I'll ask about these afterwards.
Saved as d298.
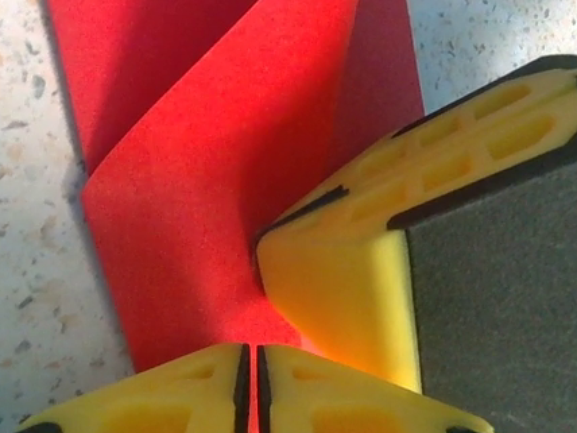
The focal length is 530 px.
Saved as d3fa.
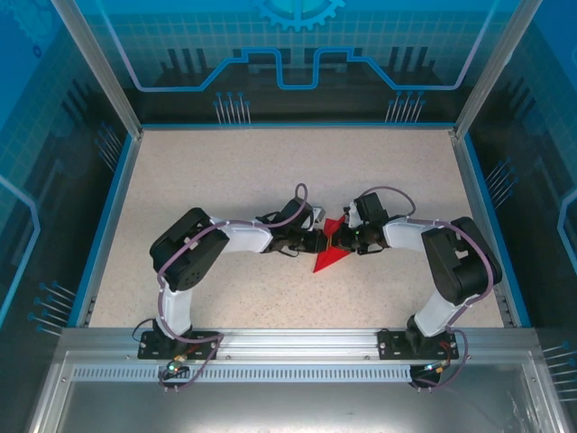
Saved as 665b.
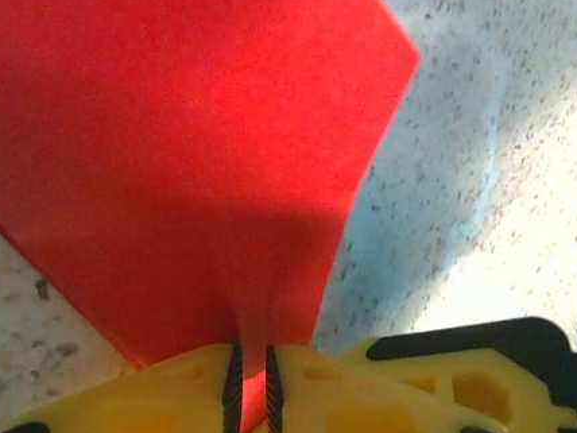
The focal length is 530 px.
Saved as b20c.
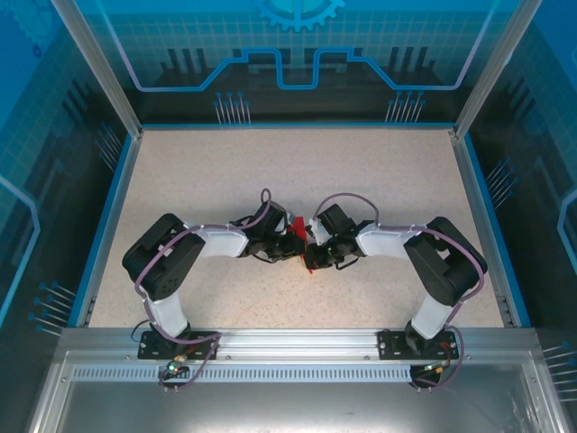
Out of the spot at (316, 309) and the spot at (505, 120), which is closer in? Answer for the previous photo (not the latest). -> The nearer one is the spot at (316, 309).
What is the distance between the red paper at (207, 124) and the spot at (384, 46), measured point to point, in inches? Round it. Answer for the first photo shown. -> Roughly 2 inches in a straight line.
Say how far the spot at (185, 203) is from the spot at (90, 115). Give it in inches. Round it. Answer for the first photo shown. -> 1 inch or so.
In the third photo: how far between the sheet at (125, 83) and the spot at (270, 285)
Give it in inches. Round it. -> I get 2 inches.
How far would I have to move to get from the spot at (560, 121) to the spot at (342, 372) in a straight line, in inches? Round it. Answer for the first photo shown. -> Close to 2 inches.
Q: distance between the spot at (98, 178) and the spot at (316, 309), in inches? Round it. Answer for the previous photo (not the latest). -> approx 2 inches
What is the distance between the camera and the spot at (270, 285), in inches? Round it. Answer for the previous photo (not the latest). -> Roughly 4 inches.
